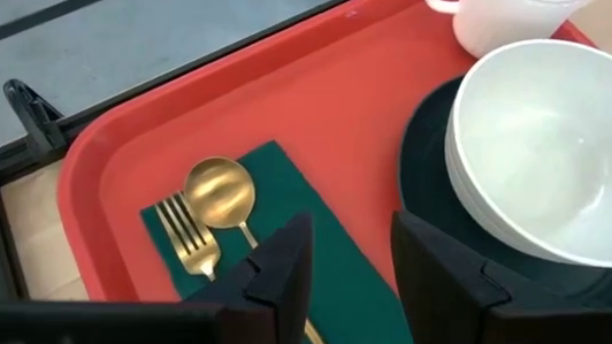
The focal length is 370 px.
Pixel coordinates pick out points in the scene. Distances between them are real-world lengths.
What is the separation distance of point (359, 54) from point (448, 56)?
0.277ft

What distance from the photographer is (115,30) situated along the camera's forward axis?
1.518 meters

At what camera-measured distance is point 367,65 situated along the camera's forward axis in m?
0.344

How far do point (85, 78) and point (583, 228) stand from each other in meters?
1.626

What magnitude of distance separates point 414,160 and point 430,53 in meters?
0.129

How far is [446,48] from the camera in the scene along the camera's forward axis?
1.158ft

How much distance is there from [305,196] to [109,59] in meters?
1.486

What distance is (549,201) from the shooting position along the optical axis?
271 millimetres

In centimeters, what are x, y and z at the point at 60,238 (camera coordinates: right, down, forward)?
(-18.9, 5.1, 28.6)

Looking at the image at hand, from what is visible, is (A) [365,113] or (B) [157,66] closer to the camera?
(A) [365,113]

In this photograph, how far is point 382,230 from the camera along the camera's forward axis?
285mm

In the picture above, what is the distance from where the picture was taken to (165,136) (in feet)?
1.024

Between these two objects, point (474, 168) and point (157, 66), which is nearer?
point (474, 168)

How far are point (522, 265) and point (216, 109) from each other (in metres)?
0.266

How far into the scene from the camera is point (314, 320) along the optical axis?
10.09 inches

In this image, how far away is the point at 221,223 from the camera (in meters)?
0.276

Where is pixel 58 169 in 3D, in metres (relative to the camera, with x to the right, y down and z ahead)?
(-0.205, -0.002, 0.305)

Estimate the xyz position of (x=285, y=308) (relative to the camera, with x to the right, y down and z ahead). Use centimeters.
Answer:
(-0.4, 2.5, 6.9)

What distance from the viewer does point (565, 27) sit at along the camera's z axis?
336mm

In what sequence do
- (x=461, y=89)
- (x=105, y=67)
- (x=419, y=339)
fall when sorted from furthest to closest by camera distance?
(x=105, y=67) → (x=461, y=89) → (x=419, y=339)

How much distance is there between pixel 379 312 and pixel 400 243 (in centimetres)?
18.6

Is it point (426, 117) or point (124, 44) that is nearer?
point (426, 117)

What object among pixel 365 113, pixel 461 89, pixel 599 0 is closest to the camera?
pixel 461 89
